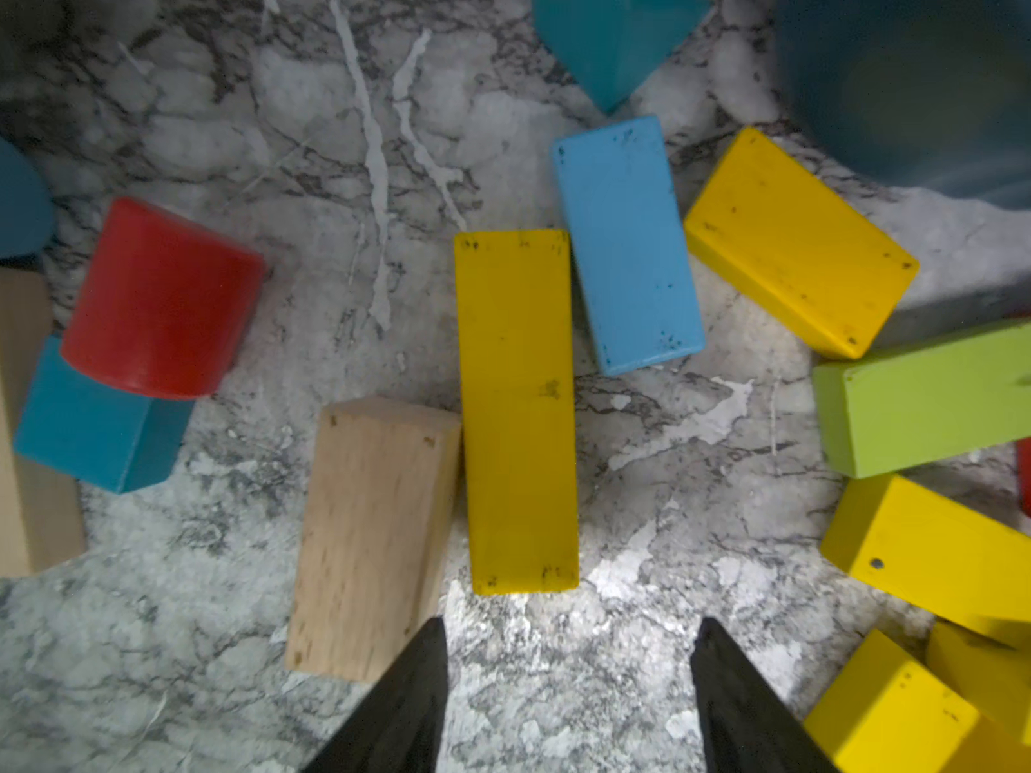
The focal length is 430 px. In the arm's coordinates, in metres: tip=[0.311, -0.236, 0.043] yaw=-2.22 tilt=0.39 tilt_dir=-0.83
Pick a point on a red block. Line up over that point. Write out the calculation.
Red block: at (174, 283)
Where the gripper would land: (558, 588)
Error right in the image ≈ -0.084 m
Error up in the image ≈ 0.073 m
Image right, in the arm's axes = (cos(yaw), sin(yaw)) = (cos(-2.22), sin(-2.22)) = (-0.605, -0.797)
Image up, in the arm's axes = (-sin(yaw), cos(yaw)) = (0.797, -0.605)
Move = error right × image right + error up × image up = -0.084 × (-0.605, -0.797) + 0.073 × (0.797, -0.605) = (0.109, 0.023) m
Target = tip + move = (0.311, -0.236) + (0.109, 0.023) = (0.420, -0.213) m
Length of the move = √(0.109² + 0.023²) = 0.111 m
Lined up before the move (within 0.02 m)? 0.111 ≥ 0.02, so no
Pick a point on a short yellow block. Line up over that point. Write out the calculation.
Short yellow block: at (771, 229)
Where the gripper would land: (558, 588)
Error right in the image ≈ 0.054 m
Error up in the image ≈ 0.088 m
Image right, in the arm's axes = (cos(yaw), sin(yaw)) = (cos(-2.22), sin(-2.22)) = (-0.605, -0.797)
Image up, in the arm's axes = (-sin(yaw), cos(yaw)) = (0.797, -0.605)
Move = error right × image right + error up × image up = 0.054 × (-0.605, -0.797) + 0.088 × (0.797, -0.605) = (0.037, -0.096) m
Target = tip + move = (0.311, -0.236) + (0.037, -0.096) = (0.348, -0.332) m
Length of the move = √(0.037² + (-0.096)²) = 0.103 m
Lined up before the move (within 0.02 m)? 0.103 ≥ 0.02, so no
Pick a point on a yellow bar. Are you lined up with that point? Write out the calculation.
Yellow bar: at (513, 275)
Where the gripper would land: (558, 588)
Error right in the image ≈ -0.011 m
Error up in the image ≈ 0.076 m
Image right, in the arm's axes = (cos(yaw), sin(yaw)) = (cos(-2.22), sin(-2.22)) = (-0.605, -0.797)
Image up, in the arm's axes = (-sin(yaw), cos(yaw)) = (0.797, -0.605)
Move = error right × image right + error up × image up = -0.011 × (-0.605, -0.797) + 0.076 × (0.797, -0.605) = (0.067, -0.037) m
Target = tip + move = (0.311, -0.236) + (0.067, -0.037) = (0.378, -0.273) m
Length of the move = √(0.067² + (-0.037)²) = 0.077 m
Lined up (within 0.02 m)? 0.077 ≥ 0.02, so no
